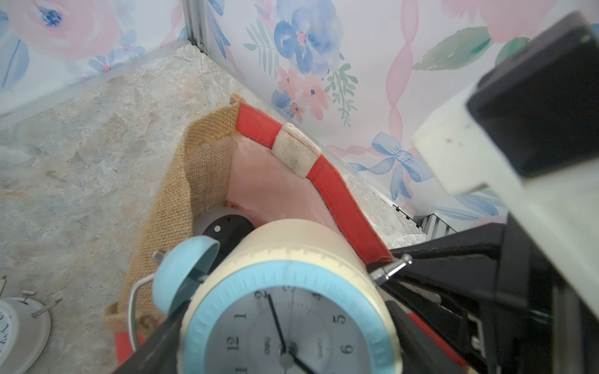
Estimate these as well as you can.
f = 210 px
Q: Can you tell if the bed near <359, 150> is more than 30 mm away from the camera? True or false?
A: The camera can't see the bed from here.
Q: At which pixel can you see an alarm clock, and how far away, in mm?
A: <291, 259>, 75 mm
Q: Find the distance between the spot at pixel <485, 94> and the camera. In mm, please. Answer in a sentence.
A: Judging by eye, the spot at pixel <485, 94> is 63 mm from the camera.
